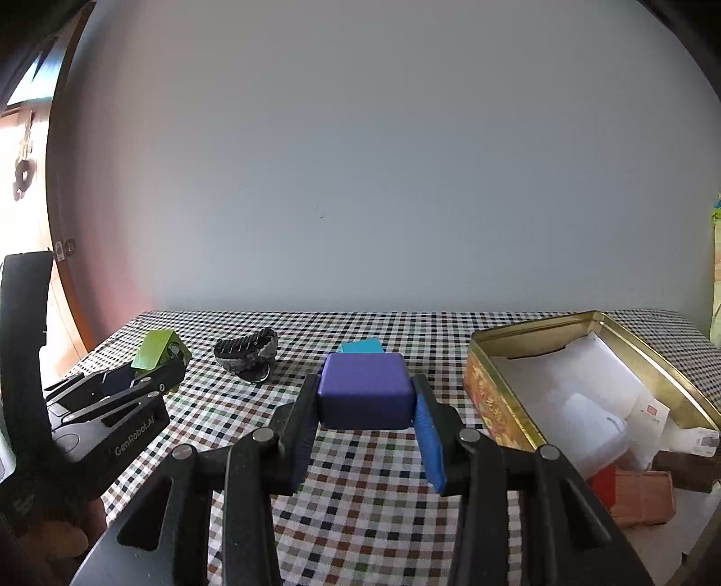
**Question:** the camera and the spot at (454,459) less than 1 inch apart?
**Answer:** Nope

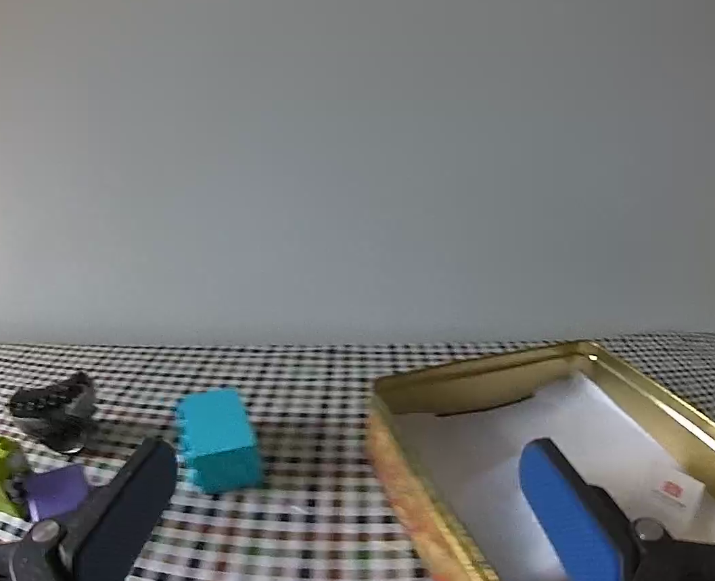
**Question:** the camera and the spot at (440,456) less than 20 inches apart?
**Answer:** Yep

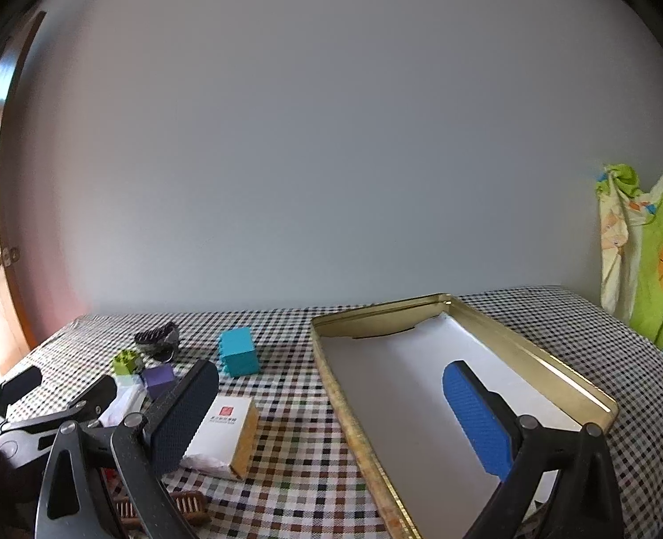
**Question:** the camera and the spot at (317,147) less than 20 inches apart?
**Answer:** Yep

